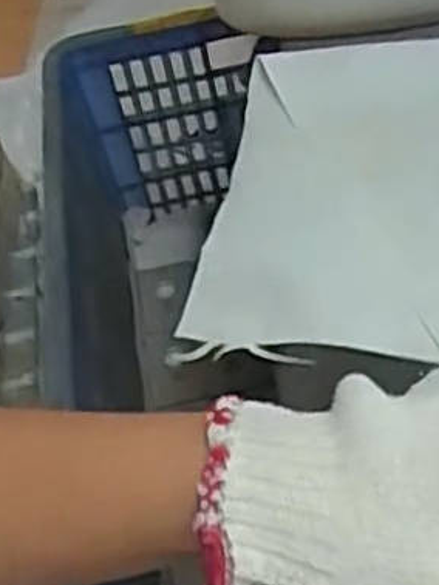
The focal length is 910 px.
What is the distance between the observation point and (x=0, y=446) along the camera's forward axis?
319 mm

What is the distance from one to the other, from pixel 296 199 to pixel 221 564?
0.708 ft

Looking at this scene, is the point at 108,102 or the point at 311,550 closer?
the point at 311,550

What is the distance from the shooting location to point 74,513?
30.9 cm

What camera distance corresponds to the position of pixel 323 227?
0.436 meters

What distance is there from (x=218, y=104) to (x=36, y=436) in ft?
1.852

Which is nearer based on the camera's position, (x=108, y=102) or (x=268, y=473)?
(x=268, y=473)

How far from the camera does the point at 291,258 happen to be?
0.433 meters

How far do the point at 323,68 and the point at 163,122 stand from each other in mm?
364

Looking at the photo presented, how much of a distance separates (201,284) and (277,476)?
184mm

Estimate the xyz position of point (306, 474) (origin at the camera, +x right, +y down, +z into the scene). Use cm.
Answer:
(2.6, 5.2, 27.5)

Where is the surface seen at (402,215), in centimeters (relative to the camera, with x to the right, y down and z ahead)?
(8.6, -3.6, 42.6)

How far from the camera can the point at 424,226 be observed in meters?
0.422

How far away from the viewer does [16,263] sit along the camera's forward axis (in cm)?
86.9

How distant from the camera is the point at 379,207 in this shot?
16.97 inches

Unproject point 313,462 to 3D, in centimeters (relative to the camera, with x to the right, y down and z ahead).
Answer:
(2.8, 4.9, 27.7)

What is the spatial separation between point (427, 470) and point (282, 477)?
4.2 centimetres

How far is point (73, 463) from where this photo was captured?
31.3 cm

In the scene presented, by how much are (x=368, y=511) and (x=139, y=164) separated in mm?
655

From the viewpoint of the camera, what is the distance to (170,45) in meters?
0.763
